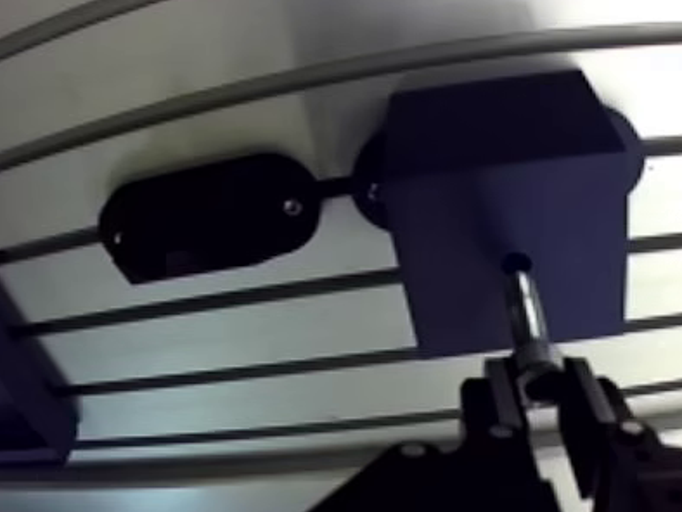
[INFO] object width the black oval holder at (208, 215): 4.6 centimeters
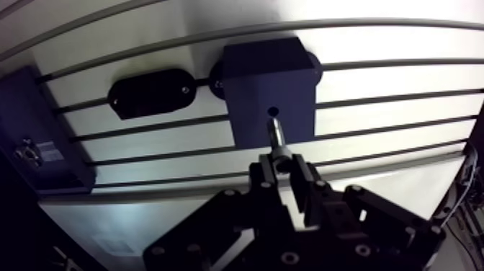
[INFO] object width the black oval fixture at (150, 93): 4.5 centimeters
